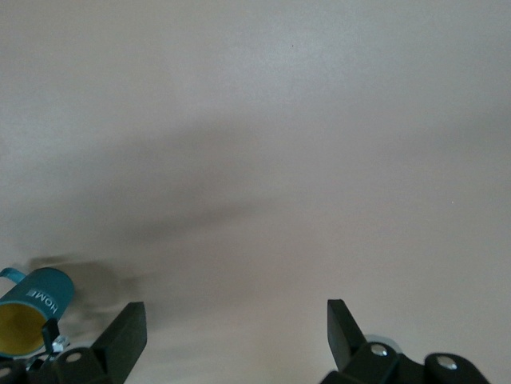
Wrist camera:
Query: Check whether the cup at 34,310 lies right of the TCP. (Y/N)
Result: N.
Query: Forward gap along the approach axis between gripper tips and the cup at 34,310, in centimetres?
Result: 23.4 centimetres.
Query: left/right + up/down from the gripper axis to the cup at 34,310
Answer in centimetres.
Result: Left: 28.4 centimetres and down: 12.4 centimetres.
